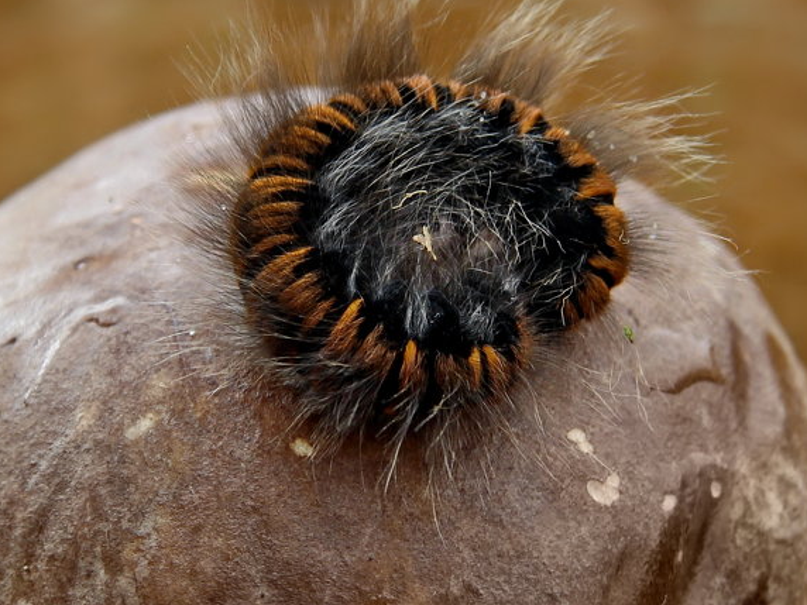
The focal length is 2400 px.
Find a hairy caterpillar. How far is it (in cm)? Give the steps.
Position in the image: (425, 212)
Edges: (265, 374), (604, 33)
Span in pixels = sqrt((604 - 265)**2 + (374 - 33)**2) = 481 px
Real span ~ 3.8 cm
Distance from the camera = focal length * real span / span in pixels = 2400 * 3.8 / 481 = 19.0 cm
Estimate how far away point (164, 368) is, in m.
0.190
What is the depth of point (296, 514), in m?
0.186
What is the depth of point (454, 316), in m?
0.185
